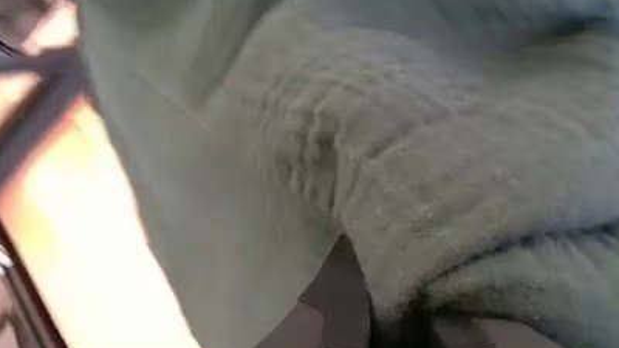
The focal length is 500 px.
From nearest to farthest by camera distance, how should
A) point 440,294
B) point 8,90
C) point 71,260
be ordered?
point 440,294 → point 71,260 → point 8,90

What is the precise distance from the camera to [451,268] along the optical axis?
7.6 cm

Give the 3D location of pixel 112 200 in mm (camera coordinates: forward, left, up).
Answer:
(522, 202, -27)

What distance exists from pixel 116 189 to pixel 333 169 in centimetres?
47.1

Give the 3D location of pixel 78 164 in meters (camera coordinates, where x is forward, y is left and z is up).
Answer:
(0.573, 0.259, 0.010)

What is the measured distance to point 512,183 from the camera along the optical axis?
8.1 centimetres

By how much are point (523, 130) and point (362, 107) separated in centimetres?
3.0

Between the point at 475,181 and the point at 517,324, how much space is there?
2.6 cm

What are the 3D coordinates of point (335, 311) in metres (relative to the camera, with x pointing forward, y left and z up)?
(0.068, -0.004, -0.019)

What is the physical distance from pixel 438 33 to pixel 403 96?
2.8 cm

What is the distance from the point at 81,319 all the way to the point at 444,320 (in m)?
0.487

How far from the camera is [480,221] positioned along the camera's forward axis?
7.7 cm

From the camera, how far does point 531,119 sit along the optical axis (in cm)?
9.2

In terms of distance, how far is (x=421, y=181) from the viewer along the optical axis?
8.4cm

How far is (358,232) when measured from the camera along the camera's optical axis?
8.8 cm

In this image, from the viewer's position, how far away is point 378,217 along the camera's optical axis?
0.085 metres

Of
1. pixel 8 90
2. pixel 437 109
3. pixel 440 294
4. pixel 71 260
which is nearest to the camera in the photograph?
pixel 440 294

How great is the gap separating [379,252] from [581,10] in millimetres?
76

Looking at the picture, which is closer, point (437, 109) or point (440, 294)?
point (440, 294)

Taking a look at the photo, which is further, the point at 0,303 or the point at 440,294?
the point at 0,303

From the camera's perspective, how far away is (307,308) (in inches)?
2.70

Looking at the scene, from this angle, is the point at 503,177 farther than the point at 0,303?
No

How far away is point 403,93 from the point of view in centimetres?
9.7
